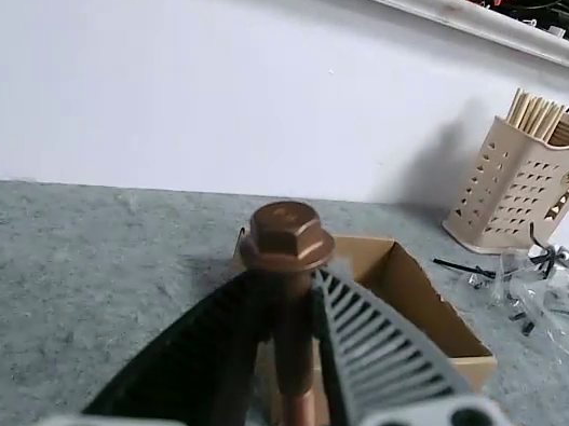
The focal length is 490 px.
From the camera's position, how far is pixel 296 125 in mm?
541

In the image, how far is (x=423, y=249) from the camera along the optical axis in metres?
0.59

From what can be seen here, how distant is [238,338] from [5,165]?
41.3 cm

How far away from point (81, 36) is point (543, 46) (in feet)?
1.84

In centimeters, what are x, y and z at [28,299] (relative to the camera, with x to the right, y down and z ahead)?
(-16.7, 5.6, 32.8)

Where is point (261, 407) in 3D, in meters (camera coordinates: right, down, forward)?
(-0.014, 0.120, 0.306)

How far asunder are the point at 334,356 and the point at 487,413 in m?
0.03

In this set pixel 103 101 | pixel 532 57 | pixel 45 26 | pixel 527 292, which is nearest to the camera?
pixel 45 26

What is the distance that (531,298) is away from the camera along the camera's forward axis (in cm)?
55.5

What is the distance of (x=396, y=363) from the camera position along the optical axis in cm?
9.2

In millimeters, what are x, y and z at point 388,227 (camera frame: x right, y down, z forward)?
(132, 18, 617)

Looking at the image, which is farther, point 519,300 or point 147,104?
point 519,300

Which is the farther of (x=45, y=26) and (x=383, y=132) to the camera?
(x=383, y=132)

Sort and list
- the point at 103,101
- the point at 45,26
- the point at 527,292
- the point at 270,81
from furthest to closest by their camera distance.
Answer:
1. the point at 527,292
2. the point at 270,81
3. the point at 103,101
4. the point at 45,26

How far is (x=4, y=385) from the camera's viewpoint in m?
0.27

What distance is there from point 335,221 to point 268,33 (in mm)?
227

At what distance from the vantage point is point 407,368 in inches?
3.57

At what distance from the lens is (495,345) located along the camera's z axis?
0.45 metres

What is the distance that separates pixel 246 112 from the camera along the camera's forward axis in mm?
508

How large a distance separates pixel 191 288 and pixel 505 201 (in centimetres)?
42.3

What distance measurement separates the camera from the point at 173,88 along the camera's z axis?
464 millimetres

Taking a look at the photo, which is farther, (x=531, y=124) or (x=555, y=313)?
(x=531, y=124)

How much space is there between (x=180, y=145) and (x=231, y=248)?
122mm
